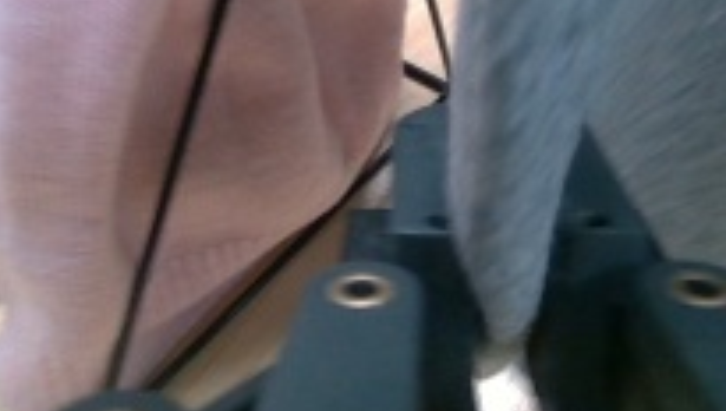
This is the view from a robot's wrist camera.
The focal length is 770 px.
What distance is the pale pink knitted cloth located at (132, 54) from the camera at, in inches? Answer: About 5.3 inches from the camera.
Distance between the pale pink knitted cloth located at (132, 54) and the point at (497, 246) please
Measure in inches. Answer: It comes to 3.3 inches.
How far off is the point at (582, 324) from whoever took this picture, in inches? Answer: Depth: 3.1 inches.
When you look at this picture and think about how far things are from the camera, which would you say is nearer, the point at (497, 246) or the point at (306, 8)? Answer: I'd say the point at (497, 246).
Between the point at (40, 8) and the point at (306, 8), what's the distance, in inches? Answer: The distance is about 3.4 inches.
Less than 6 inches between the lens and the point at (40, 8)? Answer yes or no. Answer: yes
